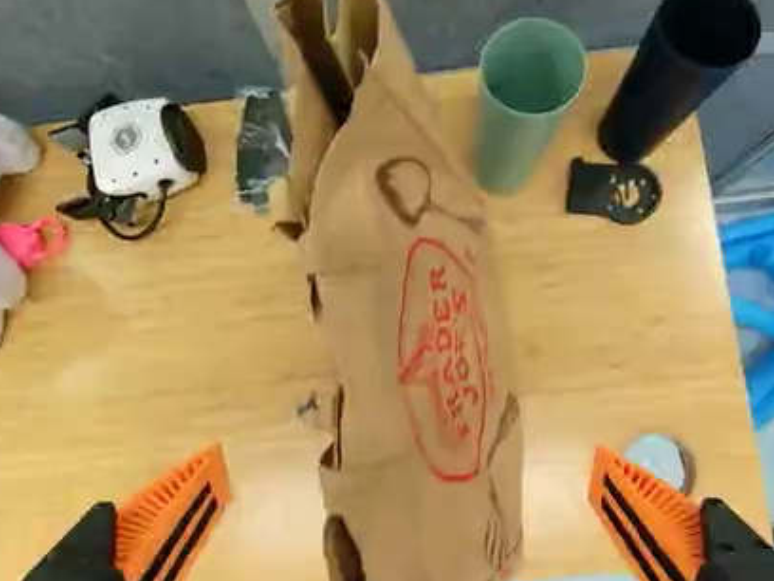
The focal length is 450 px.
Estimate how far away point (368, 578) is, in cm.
20.1
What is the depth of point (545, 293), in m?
0.52
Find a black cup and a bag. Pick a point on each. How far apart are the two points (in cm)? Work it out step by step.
Black cup: pixel (702, 37), depth ≈ 41.6 cm
Bag: pixel (382, 207), depth ≈ 26.9 cm
Gap across the image ≈ 35.7 cm
Depth gap = 41.6 - 26.9 = 14.7 cm
Distance = sqrt(gap across the image^2 + depth gap^2) = sqrt(35.7^2 + 14.7^2) = 38.6 cm
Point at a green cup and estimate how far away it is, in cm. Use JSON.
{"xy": [534, 61], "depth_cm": 41.5}
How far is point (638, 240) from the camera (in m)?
0.53
